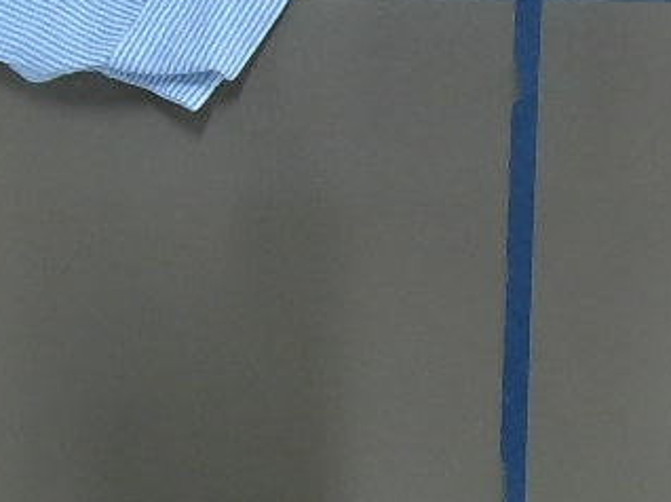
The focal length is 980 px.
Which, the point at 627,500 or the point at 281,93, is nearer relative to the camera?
the point at 627,500

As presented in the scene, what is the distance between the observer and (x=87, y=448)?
373mm

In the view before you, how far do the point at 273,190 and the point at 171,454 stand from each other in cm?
10.7

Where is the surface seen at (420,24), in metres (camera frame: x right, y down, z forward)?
(0.033, -0.086, 0.376)

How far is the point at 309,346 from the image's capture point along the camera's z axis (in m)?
0.369

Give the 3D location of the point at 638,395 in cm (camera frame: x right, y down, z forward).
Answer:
(11.3, 5.4, 35.6)

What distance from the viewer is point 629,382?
35.6 centimetres

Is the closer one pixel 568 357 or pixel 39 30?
pixel 568 357

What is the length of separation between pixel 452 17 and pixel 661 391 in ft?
0.532

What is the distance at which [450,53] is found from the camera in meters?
0.374

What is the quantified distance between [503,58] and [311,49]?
0.073 m

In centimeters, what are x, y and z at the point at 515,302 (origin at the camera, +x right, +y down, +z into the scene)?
(6.8, 1.9, 36.3)

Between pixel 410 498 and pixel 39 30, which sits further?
pixel 39 30

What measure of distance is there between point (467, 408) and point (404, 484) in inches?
1.46

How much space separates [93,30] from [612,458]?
25.3 centimetres

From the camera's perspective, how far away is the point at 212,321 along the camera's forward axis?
1.224 feet

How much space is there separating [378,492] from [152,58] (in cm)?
18.3

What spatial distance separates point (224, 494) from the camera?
36.6 centimetres

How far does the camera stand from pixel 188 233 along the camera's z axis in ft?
1.238

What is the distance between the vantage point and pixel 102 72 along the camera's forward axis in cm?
38.6

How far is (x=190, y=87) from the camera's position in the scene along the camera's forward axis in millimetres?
376
